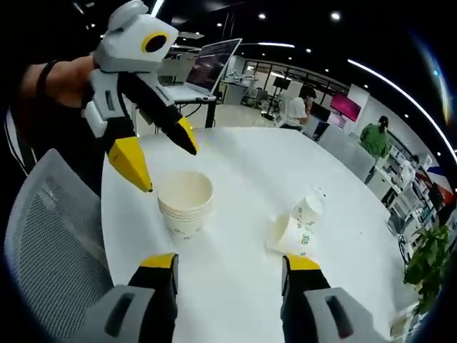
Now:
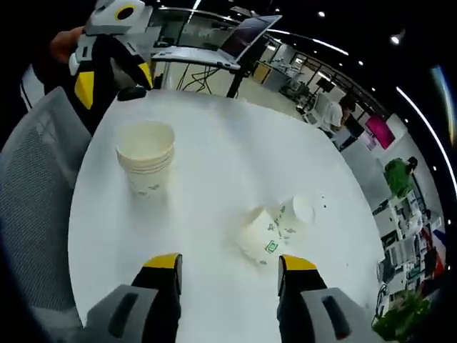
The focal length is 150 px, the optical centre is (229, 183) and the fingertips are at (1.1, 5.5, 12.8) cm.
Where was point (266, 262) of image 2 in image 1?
[304, 253]
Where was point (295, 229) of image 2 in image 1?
[313, 221]
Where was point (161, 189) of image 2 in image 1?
[201, 227]
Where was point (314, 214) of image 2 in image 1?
[323, 204]
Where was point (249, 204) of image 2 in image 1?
[269, 214]
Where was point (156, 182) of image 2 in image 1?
[200, 224]
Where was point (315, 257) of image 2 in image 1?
[334, 237]
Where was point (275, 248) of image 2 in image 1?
[307, 239]
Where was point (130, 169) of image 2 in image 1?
[178, 219]
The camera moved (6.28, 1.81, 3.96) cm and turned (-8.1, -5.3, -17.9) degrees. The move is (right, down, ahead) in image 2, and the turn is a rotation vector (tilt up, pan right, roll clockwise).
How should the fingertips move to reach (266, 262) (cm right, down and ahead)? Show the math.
Match in image 1: (304, 253)
Lens distortion: too large to triangulate
Depth by eye ≈ 18.9 cm
Right of the camera ≈ 5.4 cm
Down from the camera ≈ 11.4 cm
Offset = (right, down, depth) − fingertips = (5.4, 11.4, 18.9) − (1.1, 5.5, 12.8) = (4.3, 5.9, 6.1) cm
Would closing now pinch that exact spot? no
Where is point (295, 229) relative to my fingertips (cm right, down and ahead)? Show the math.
Match in image 1: (313, 221)
Lens distortion: too large to triangulate
Depth by eye ≈ 21.1 cm
Right of the camera ≈ 10.3 cm
Down from the camera ≈ 7.3 cm
Offset = (right, down, depth) − fingertips = (10.3, 7.3, 21.1) − (1.1, 5.5, 12.8) = (9.2, 1.8, 8.3) cm
Would closing now pinch that exact spot? no
